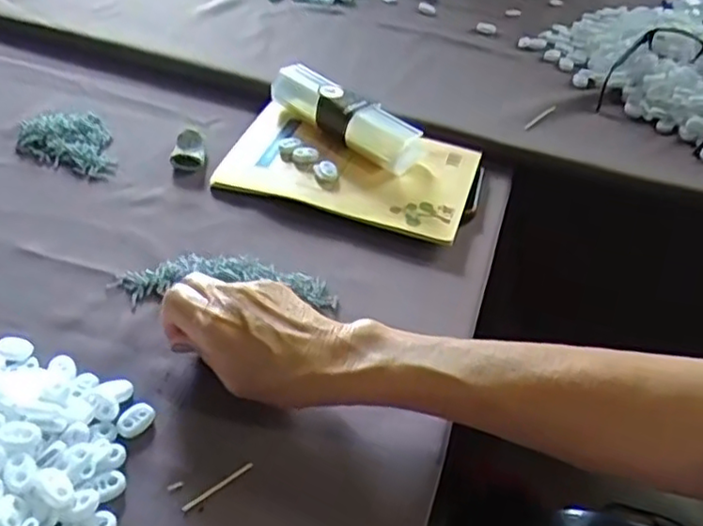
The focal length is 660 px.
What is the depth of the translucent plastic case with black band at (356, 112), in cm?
59.0
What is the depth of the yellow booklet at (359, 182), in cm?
57.4
